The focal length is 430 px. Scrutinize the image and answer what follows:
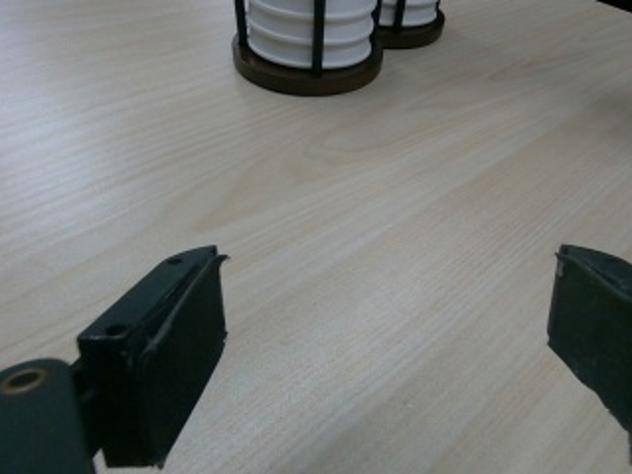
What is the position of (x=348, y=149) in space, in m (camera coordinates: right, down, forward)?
(0.019, -0.049, 0.239)

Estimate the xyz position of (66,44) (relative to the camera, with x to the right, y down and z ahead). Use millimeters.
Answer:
(-169, -131, 307)

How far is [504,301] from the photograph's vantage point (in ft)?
0.565

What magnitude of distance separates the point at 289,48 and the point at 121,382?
0.240 metres

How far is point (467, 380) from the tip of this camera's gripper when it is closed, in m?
0.066

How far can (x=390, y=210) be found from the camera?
206mm

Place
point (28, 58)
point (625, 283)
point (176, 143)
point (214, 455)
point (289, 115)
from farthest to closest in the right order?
1. point (28, 58)
2. point (289, 115)
3. point (176, 143)
4. point (214, 455)
5. point (625, 283)

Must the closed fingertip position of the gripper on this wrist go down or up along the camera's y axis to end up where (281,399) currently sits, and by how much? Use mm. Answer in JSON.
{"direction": "down", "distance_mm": 47}

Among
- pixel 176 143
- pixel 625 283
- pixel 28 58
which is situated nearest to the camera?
pixel 625 283

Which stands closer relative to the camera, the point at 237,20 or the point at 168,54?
the point at 237,20

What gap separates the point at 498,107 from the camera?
0.912 ft

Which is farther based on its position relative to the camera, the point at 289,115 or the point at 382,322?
the point at 289,115

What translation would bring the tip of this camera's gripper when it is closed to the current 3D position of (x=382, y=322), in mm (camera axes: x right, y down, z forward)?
(6, 26, 52)

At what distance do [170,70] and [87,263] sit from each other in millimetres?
162

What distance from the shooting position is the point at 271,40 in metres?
0.263

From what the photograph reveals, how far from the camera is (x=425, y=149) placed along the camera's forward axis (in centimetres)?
24.2

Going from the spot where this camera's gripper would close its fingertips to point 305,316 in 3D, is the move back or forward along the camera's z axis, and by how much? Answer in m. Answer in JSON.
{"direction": "forward", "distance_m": 0.053}

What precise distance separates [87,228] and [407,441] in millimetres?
156

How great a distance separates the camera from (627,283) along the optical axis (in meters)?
0.073

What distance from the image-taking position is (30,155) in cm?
22.5

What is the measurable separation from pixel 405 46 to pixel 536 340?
25.1 centimetres

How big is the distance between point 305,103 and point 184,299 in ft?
0.714

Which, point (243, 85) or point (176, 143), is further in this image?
point (243, 85)

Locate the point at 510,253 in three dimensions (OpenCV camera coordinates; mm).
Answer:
(89, 8, 190)

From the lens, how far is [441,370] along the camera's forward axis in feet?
0.496

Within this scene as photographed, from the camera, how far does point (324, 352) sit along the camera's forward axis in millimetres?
155

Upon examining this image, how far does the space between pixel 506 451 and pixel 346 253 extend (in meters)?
0.095
